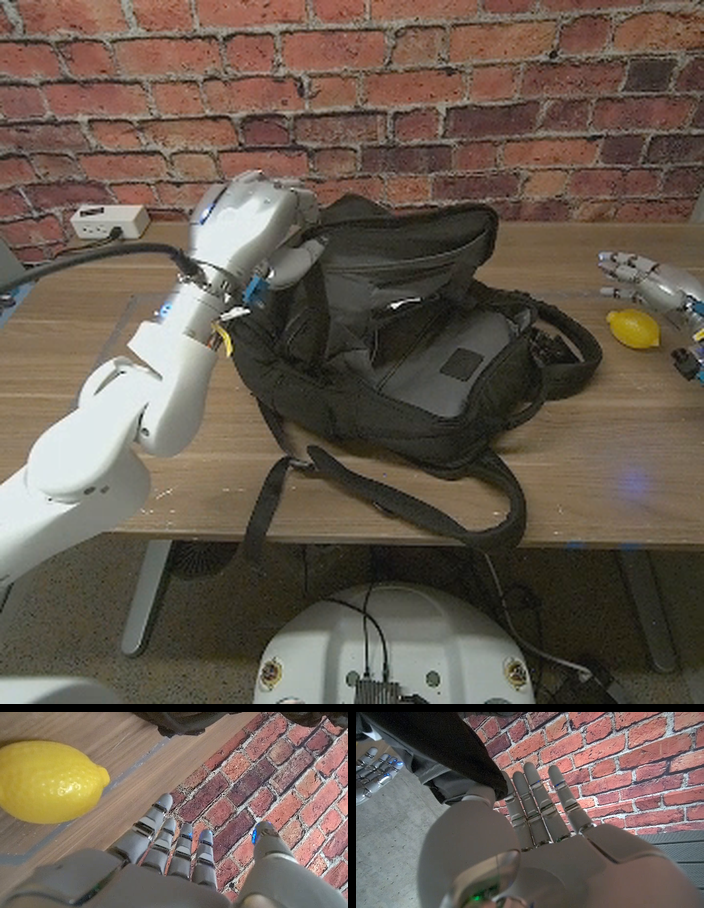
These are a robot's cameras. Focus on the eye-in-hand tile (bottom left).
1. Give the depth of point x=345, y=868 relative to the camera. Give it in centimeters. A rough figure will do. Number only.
52
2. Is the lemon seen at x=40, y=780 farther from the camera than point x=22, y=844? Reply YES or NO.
NO
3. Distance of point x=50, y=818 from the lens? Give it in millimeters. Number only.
154
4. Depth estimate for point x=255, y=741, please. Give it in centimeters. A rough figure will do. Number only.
61
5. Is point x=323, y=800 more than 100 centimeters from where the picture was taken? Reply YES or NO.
NO
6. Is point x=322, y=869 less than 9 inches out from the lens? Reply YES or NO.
NO
